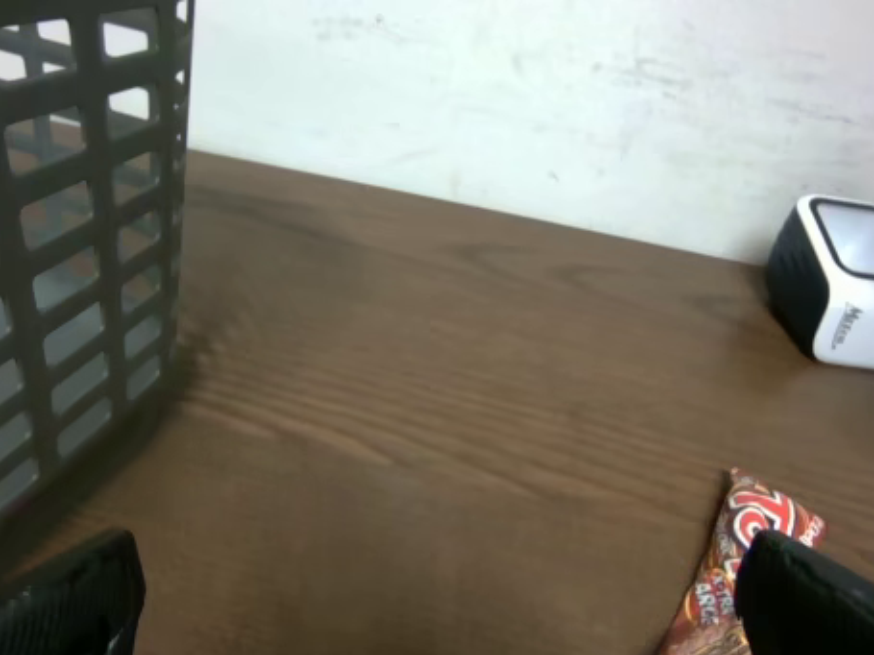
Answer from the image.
In this wrist-cam shot, is the white barcode scanner @ (849, 291) right of the fingers? (yes/no)
yes
The basket @ (0, 106): how far in front of the fingers, along the direction the hand points? I need it in inches. Just the number.
3.6
How far should the end effector advance along its axis to be level with the white barcode scanner @ (849, 291)? I need it in inches. Just the number.
13.2
Which way should you move, and how far in each direction, so you point directly at the basket @ (0, 106)? I need it in inches.
left by 4.1, then up by 2.3
